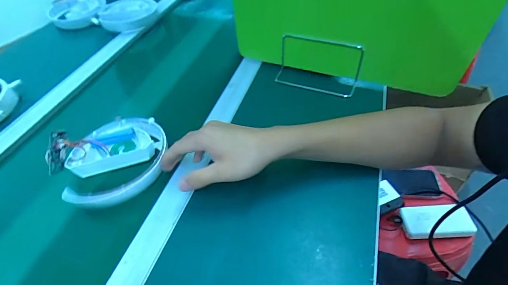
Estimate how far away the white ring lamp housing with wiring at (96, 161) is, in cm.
43.1
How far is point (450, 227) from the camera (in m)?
0.633
